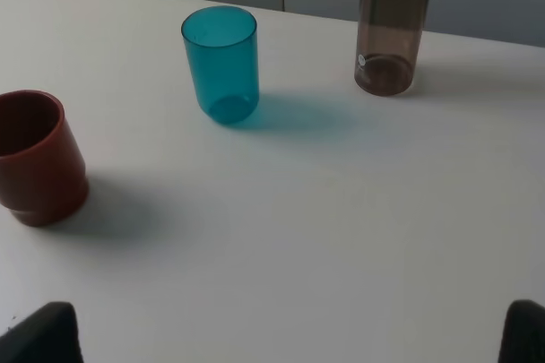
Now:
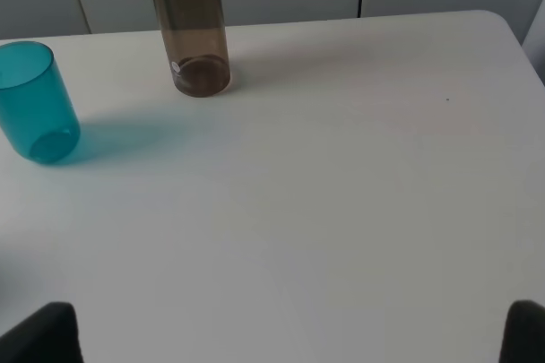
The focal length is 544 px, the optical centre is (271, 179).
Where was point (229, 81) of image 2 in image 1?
[409, 85]
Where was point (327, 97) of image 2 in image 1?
[510, 125]
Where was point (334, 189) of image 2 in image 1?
[494, 222]
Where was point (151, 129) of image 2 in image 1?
[321, 114]
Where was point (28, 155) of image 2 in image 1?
[208, 111]
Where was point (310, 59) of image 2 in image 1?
[501, 82]
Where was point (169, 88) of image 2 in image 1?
[348, 79]
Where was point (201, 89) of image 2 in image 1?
[379, 87]
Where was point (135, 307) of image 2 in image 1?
[269, 276]
